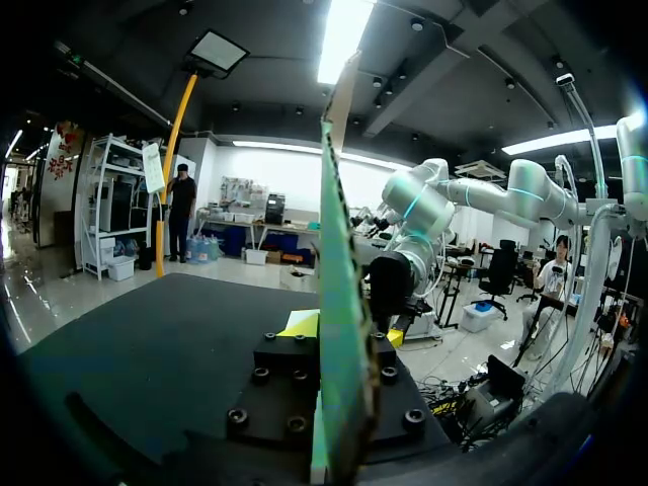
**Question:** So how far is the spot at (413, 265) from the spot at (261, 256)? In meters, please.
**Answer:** 3.76

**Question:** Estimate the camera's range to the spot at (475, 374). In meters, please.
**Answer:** 1.11

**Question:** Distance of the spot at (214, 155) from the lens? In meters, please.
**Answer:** 4.44

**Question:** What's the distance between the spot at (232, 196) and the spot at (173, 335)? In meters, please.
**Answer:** 4.74

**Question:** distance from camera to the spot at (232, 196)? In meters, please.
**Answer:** 4.52

